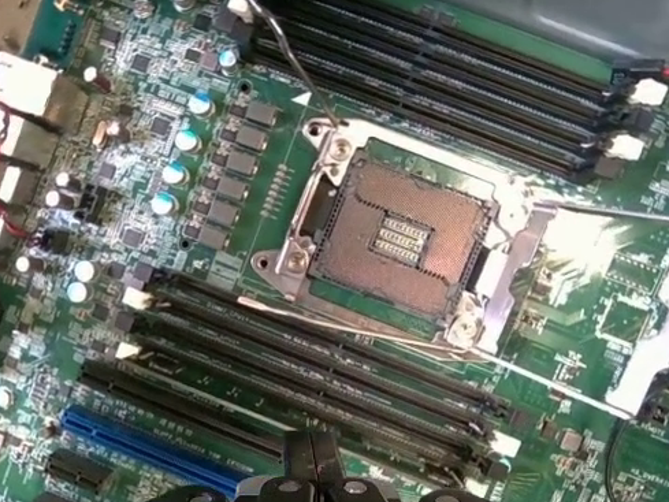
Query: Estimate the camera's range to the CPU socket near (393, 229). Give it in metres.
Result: Somewhere near 0.211 metres.
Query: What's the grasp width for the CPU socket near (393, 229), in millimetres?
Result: 58 millimetres, roughly.
